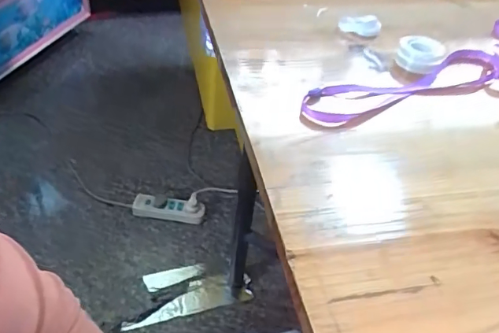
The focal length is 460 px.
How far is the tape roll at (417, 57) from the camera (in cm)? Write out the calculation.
Edges: (395, 54), (446, 54)
True span ≈ 5.7 cm
Span in pixels = 446 - 395 = 51 px
Distance = focal length × true span / span in pixels = 460 × 5.7 / 51 = 51.4 cm
